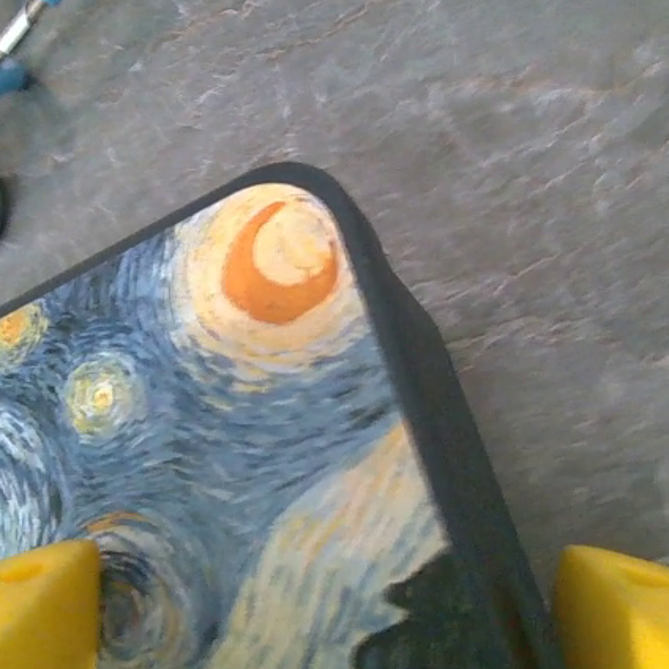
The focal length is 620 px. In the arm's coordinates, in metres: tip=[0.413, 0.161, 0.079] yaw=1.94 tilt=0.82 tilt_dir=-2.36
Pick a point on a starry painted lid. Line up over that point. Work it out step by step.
Starry painted lid: at (199, 426)
Spot straight below the gripper: (335, 575)
Gap right in the picture ≈ -0.016 m
Gap up in the picture ≈ 0.021 m
Picture right, in the arm's axes = (cos(yaw), sin(yaw)) = (cos(1.94), sin(1.94)) = (-0.361, 0.933)
Picture up, in the arm's axes = (-sin(yaw), cos(yaw)) = (-0.933, -0.361)
Move = gap right × picture right + gap up × picture up = -0.016 × (-0.361, 0.933) + 0.021 × (-0.933, -0.361) = (-0.014, -0.023) m
Target = tip + move = (0.413, 0.161) + (-0.014, -0.023) = (0.399, 0.138) m
Length of the move = √((-0.014)² + (-0.023)²) = 0.027 m
Already lined up (within 0.02 m)? 0.027 ≥ 0.02, so no
